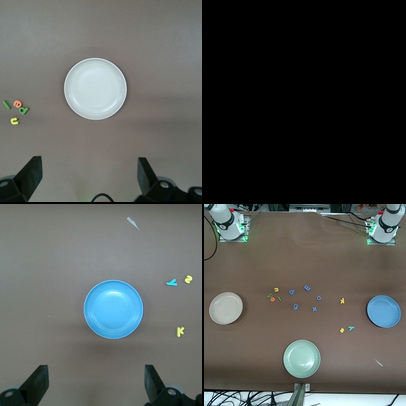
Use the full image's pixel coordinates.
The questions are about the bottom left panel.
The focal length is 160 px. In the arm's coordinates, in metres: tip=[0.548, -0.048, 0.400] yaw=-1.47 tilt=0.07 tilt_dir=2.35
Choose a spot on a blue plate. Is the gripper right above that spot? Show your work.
Blue plate: at (113, 309)
Going straight down, the gripper lands at: (111, 309)
Gap right in the picture: about 0.008 m
Gap up in the picture: about -0.002 m
Picture right, in the arm's axes = (cos(yaw), sin(yaw)) = (cos(-1.47), sin(-1.47)) = (0.101, -0.995)
Picture up, in the arm's axes = (-sin(yaw), cos(yaw)) = (0.995, 0.101)
Move = gap right * picture right + gap up * picture up = 0.008 * (0.101, -0.995) + (-0.002) * (0.995, 0.101) = (-0.001, -0.008) m
New position = tip + move = (0.548, -0.048) + (-0.001, -0.008) = (0.547, -0.056) m
Distance to move = sqrt((-0.001)^2 + (-0.008)^2) = 0.008 m
Lined up (within 0.02 m)? 0.008 < 0.02, so yes
